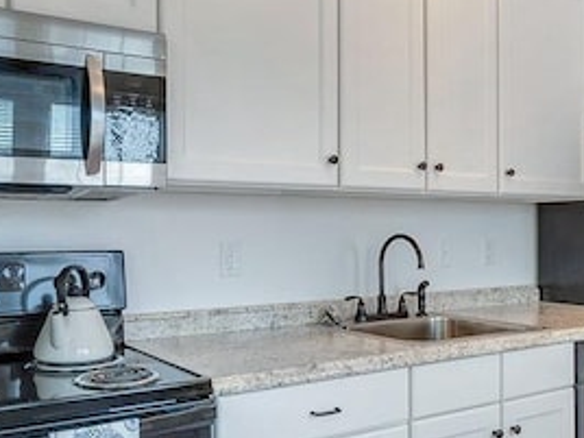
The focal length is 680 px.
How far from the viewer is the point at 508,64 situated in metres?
2.50

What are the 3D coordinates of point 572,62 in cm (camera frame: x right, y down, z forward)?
(110, -61, 273)

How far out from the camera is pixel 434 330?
2.51 metres

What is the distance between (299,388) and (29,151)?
83 cm

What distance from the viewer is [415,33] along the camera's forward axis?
2.22m

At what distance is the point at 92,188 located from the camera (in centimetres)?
160

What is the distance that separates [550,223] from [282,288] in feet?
4.56

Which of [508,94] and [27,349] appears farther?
[508,94]

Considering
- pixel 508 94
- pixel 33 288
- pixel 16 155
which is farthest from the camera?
pixel 508 94

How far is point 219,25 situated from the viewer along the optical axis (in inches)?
71.3

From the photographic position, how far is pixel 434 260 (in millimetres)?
2729

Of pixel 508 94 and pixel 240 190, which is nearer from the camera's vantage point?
pixel 240 190

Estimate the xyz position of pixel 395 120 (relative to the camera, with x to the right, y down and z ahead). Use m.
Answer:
(0.32, -0.31, 2.17)

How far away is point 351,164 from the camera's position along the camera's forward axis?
2.05m

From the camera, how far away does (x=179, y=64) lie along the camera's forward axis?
174cm

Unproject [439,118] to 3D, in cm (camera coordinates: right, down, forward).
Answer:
(49, -33, 228)

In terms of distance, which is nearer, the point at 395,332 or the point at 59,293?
the point at 59,293

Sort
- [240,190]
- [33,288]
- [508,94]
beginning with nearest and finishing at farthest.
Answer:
[33,288] < [240,190] < [508,94]

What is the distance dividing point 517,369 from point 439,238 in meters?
0.79

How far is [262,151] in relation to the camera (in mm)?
1879

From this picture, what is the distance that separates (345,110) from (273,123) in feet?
0.86

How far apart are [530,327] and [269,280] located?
0.87 m

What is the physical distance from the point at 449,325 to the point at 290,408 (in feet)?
3.72
